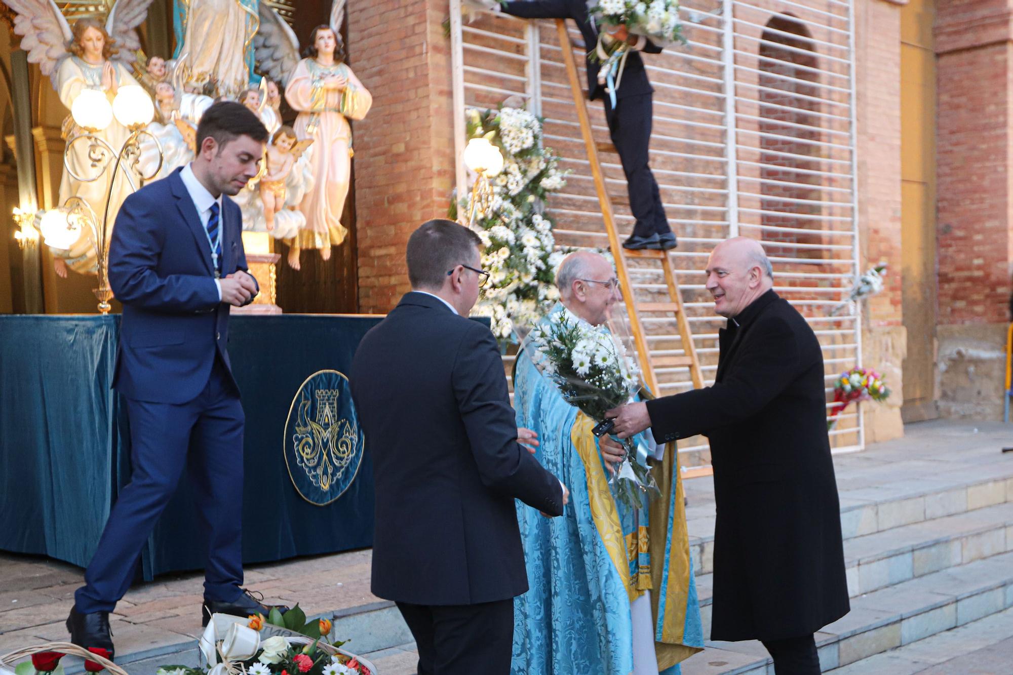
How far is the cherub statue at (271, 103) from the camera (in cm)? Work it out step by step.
Edges: (267, 78), (271, 136)
True size ≈ 35.9 cm
Apparent size = √((271 - 267)² + (136 - 78)²) = 58 px
Focal length ≈ 1060 px
Distance from the camera = focal length · true size / apparent size = 1060 · 35.9 / 58 = 656.1 cm
